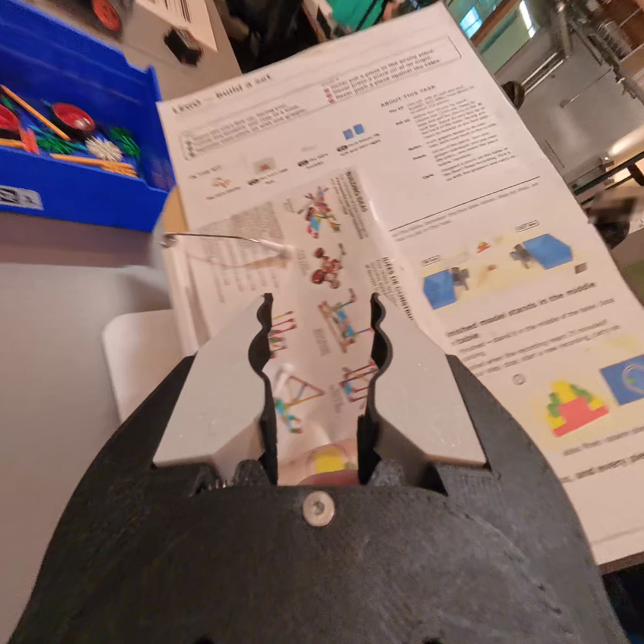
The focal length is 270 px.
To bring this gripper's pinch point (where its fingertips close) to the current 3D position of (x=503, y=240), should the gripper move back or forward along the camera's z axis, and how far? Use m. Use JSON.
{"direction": "forward", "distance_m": 0.044}

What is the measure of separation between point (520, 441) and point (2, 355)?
39.4cm

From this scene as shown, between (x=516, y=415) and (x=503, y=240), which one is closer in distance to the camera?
(x=516, y=415)

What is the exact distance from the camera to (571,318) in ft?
0.592

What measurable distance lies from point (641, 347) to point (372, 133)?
24.4 cm

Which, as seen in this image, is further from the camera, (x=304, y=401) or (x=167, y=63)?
(x=167, y=63)

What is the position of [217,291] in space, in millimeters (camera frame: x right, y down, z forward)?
(-80, -23, 206)

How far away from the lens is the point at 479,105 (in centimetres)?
22.4

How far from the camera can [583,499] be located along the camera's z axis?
0.158 m

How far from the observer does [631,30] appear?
154.71 inches

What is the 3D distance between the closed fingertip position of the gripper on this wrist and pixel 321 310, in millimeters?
48

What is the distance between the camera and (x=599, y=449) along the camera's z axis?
0.162 metres

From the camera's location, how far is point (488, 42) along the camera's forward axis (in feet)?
15.561

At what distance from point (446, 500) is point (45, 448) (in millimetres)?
346

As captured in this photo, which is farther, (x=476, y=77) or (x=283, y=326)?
(x=476, y=77)

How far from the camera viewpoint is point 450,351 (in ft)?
0.605

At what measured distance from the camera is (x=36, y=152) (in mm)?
329

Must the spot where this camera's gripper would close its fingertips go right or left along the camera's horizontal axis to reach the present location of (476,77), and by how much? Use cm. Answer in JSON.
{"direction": "right", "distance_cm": 13.1}

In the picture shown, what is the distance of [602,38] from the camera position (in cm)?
411.7

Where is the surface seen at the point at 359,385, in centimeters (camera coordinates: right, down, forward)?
(2.6, 4.4, 18.6)

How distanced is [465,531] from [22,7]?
562mm

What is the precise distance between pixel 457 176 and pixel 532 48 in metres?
7.227

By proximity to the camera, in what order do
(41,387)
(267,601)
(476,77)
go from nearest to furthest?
(267,601) < (476,77) < (41,387)

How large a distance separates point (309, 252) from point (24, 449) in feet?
0.997

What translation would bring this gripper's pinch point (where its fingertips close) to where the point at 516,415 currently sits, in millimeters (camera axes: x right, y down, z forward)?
(123, 74, 19)

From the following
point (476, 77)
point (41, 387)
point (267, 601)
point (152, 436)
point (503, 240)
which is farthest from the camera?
point (41, 387)

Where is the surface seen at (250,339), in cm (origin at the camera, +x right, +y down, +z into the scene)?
(-2.6, 0.6, 9.7)
